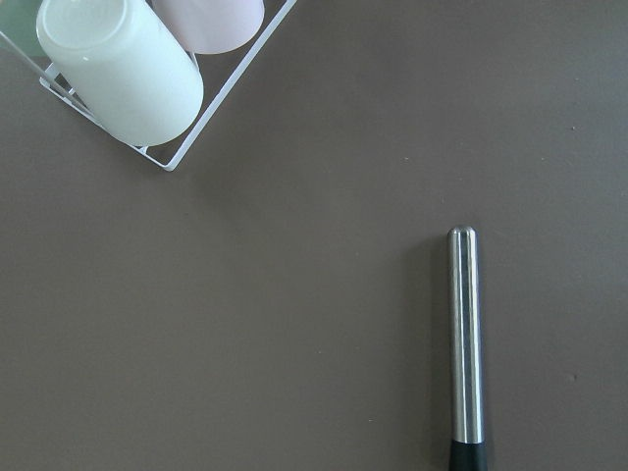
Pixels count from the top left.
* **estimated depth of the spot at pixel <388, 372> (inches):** 15.1
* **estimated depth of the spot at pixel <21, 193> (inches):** 15.1
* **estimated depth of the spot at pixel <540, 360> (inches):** 15.4
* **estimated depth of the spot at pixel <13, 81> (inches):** 15.5
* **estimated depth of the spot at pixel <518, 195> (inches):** 15.9
